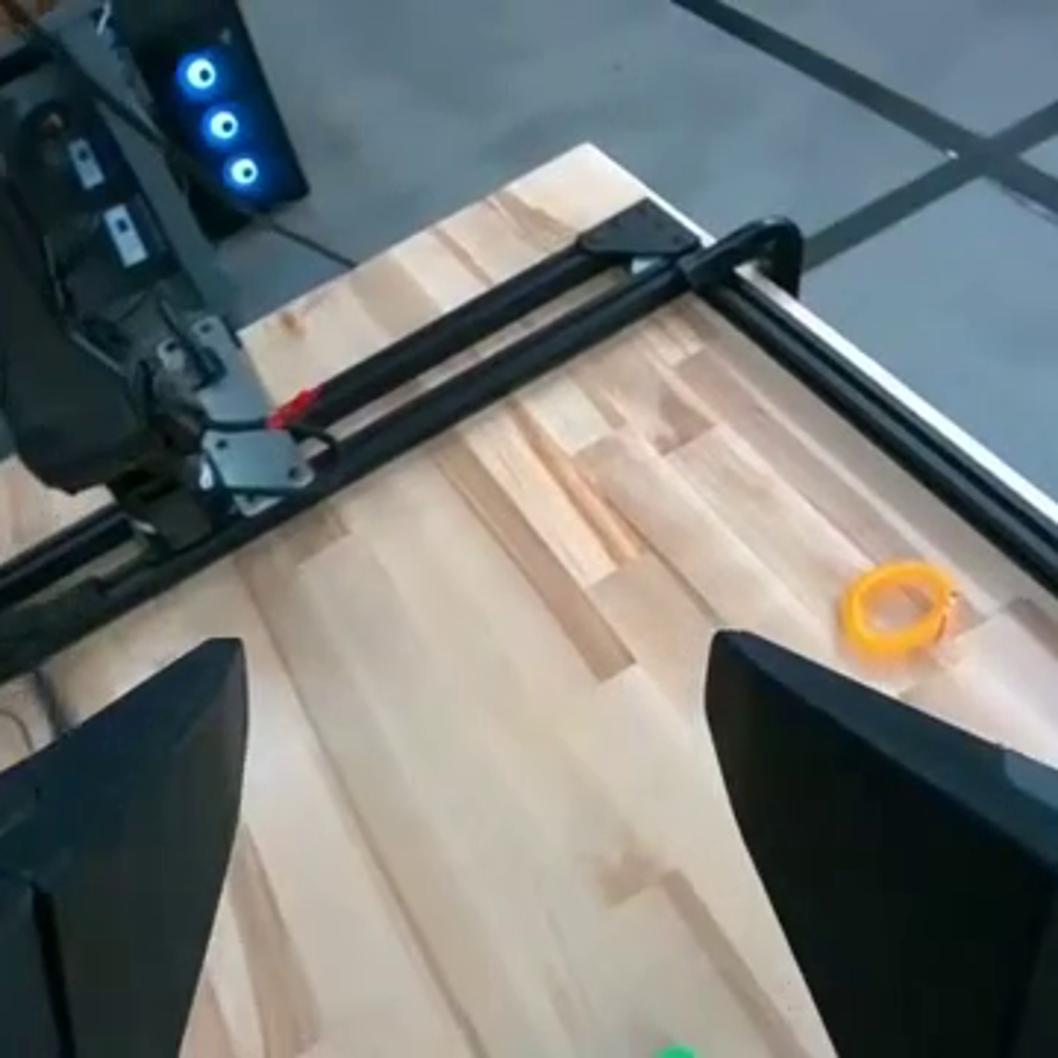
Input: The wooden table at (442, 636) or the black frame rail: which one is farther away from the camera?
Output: The black frame rail
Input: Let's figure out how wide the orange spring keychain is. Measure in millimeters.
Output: 52 mm
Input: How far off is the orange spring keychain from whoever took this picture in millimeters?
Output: 471 mm
